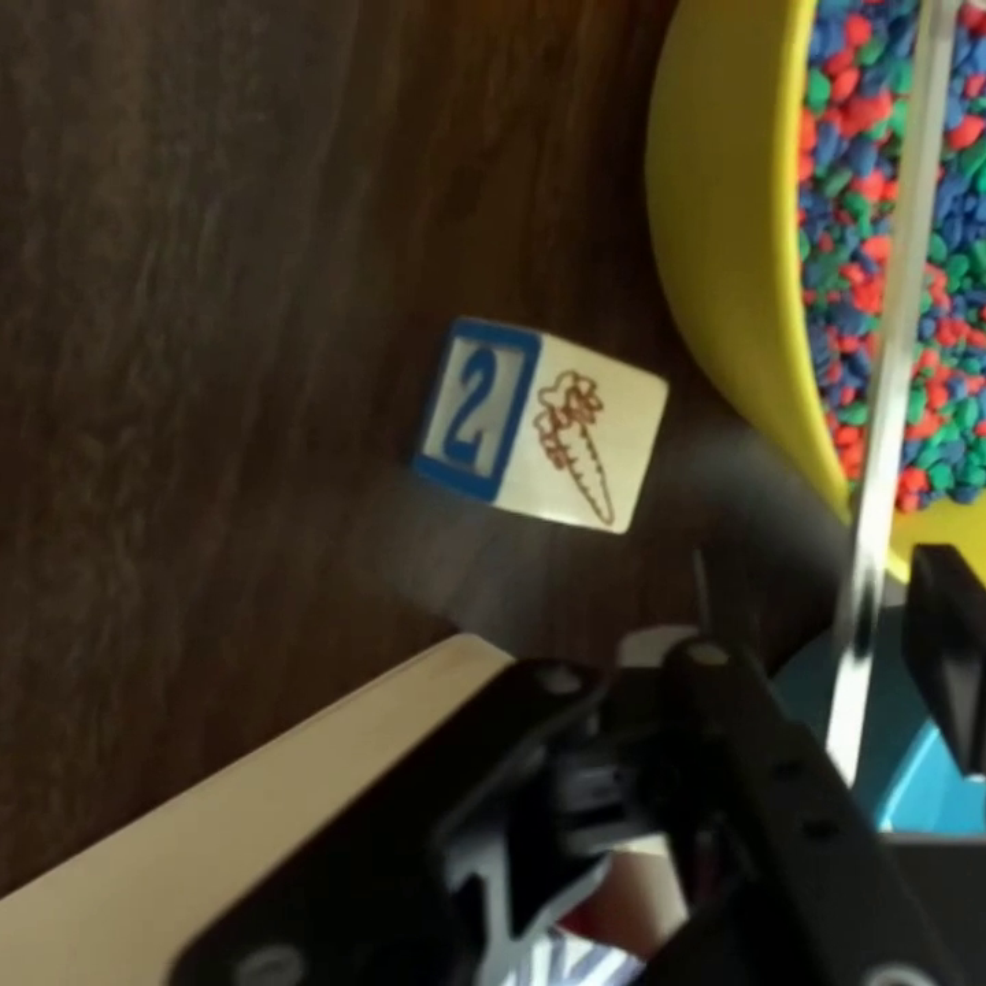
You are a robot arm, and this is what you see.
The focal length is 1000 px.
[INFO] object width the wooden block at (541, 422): 4.1 cm
